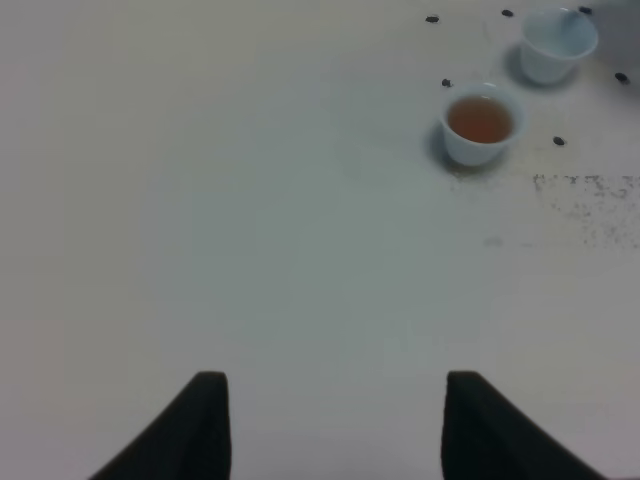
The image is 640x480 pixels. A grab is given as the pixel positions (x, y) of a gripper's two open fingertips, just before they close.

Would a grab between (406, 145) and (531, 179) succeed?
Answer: Yes

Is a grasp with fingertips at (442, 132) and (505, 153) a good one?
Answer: No

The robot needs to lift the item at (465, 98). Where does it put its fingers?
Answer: [[417, 127], [531, 159]]

